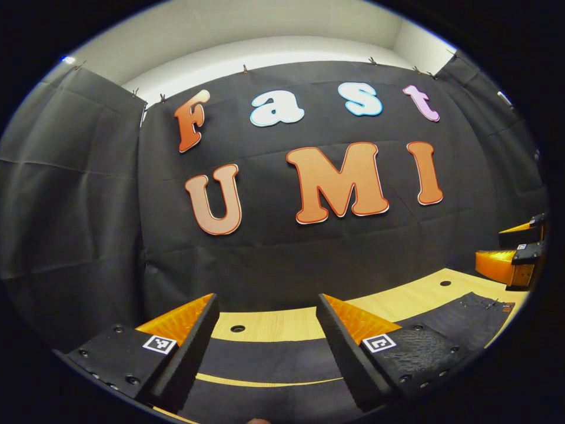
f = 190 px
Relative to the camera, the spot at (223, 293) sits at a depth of 84.4 cm.
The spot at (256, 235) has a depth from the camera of 84.3 cm.
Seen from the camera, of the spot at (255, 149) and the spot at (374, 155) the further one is the spot at (255, 149).
